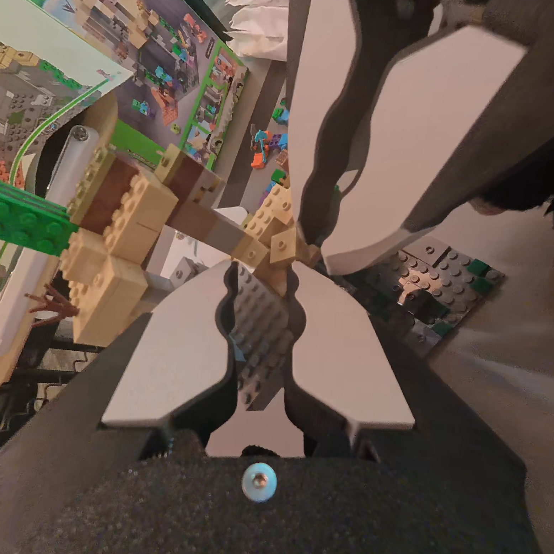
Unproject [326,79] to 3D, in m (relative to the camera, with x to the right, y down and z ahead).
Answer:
(0.015, -0.061, 0.092)

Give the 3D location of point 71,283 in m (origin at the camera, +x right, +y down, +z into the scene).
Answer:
(-0.093, 0.003, 0.125)

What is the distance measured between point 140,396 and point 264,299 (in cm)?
8.7

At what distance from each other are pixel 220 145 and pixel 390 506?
46.9 cm

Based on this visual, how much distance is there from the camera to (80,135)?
0.24 m

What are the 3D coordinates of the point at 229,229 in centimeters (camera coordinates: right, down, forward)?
(-2.6, -2.5, 15.3)

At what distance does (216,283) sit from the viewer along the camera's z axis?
4.20 inches

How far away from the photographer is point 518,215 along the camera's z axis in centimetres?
17.5

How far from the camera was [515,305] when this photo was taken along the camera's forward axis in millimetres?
162

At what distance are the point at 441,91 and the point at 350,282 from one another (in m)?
0.17

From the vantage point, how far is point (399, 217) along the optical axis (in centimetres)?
8.3

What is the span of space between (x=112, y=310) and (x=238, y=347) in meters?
0.06

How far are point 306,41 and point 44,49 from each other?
26.0 cm

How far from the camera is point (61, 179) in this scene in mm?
235

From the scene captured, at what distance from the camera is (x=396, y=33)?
0.08 meters

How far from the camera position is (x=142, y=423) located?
59mm

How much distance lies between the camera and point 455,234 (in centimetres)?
19.3

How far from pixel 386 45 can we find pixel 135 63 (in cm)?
39.1
